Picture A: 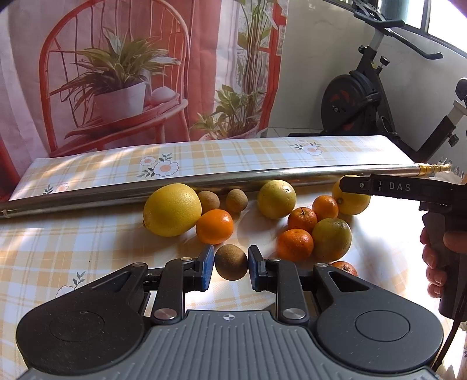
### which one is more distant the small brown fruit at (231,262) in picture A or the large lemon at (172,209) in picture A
The large lemon

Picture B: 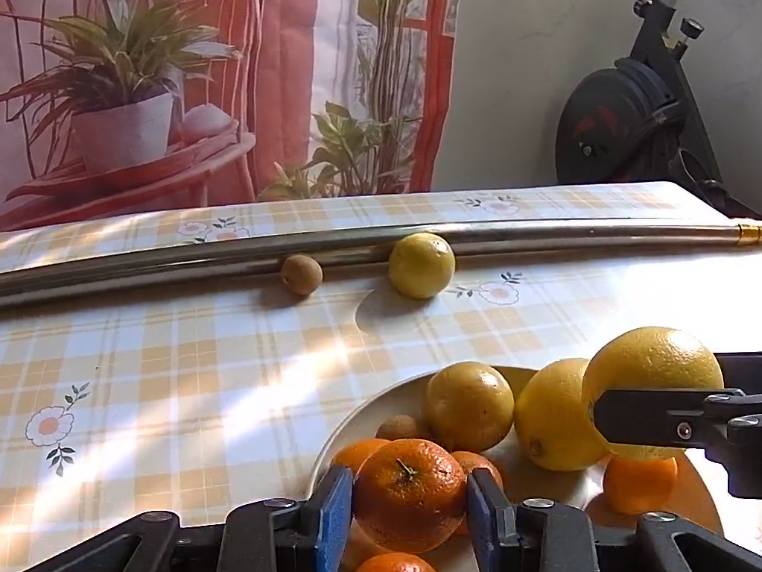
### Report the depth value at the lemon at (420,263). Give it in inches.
15.0 inches

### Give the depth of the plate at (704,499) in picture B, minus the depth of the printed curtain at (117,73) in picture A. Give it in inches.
-6.3 inches

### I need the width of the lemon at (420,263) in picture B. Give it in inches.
1.8 inches

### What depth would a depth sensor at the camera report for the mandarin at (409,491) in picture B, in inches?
5.7 inches

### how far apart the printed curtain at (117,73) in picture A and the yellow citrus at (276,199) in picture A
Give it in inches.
18.0 inches

